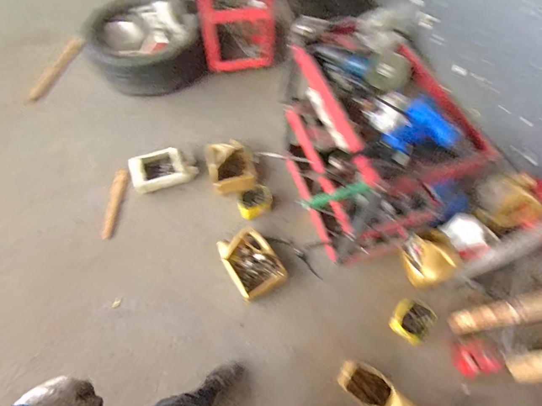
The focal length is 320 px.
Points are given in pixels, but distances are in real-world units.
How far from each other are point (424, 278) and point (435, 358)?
0.299 meters

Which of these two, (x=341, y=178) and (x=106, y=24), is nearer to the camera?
(x=341, y=178)

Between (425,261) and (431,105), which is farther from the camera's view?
(425,261)

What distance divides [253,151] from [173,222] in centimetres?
53.5

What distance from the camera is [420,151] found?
0.921 metres

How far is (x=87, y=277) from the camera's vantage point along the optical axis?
54.11 inches

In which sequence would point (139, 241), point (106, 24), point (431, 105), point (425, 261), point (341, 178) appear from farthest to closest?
point (106, 24)
point (139, 241)
point (425, 261)
point (341, 178)
point (431, 105)

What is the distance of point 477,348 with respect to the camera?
1194 millimetres

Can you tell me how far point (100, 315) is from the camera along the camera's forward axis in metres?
1.334

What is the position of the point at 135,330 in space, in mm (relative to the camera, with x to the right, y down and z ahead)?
(-558, 527, 1315)

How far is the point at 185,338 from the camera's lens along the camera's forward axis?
4.258 ft

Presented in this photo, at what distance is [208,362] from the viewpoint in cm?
123.8

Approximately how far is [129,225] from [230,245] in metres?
0.480

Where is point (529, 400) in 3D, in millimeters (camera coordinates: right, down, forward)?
(921, 705, 1140)

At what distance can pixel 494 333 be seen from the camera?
1.182 m

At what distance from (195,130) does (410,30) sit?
155.6cm

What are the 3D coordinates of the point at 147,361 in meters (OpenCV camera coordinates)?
(-0.479, 0.618, 1.243)

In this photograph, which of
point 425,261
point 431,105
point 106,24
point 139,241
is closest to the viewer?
point 431,105

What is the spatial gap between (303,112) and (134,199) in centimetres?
87.7

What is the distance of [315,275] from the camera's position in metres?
1.374

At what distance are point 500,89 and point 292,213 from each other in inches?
49.13

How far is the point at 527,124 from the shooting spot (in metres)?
1.550

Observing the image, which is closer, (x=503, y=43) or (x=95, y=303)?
(x=95, y=303)
